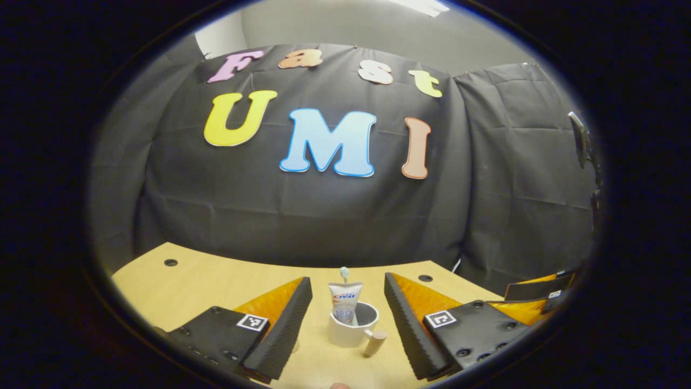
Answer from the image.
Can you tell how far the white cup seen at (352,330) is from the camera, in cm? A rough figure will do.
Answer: 20 centimeters
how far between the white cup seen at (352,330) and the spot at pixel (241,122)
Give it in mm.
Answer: 951 millimeters
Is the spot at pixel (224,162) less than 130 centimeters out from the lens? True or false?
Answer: true
